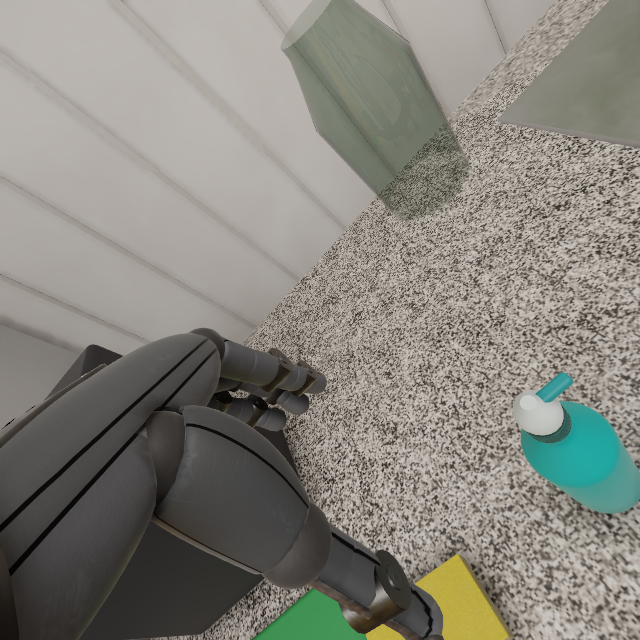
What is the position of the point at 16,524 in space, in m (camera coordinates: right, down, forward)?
(-0.040, 0.027, 0.049)

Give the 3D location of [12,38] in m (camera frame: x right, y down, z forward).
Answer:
(-0.641, -0.587, 0.781)

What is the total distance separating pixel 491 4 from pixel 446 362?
112.4 cm

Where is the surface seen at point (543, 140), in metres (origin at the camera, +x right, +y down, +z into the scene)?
(0.388, -0.311, 0.650)

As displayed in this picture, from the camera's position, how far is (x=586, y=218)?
1.753ft

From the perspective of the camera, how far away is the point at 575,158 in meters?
0.59

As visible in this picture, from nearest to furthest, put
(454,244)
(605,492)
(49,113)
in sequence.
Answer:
(605,492), (454,244), (49,113)

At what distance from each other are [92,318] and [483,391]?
3.712 feet

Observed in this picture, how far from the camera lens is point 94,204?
997mm

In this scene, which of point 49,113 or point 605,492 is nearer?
point 605,492

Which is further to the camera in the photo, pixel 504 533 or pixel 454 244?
pixel 454 244

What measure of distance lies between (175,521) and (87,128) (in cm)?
110.9

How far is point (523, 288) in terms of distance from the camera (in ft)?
1.80

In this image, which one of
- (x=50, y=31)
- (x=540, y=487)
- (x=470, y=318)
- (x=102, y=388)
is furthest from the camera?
(x=50, y=31)

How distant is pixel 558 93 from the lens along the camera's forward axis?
0.67m

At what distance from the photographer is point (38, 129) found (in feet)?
2.87

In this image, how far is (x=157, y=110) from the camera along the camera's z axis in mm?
934

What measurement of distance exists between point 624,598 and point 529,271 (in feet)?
1.28

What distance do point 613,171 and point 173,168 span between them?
969 mm

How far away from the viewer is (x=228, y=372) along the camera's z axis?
128 millimetres

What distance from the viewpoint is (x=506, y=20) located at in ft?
3.65

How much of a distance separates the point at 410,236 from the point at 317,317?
0.26 m

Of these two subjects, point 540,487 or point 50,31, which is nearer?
point 540,487
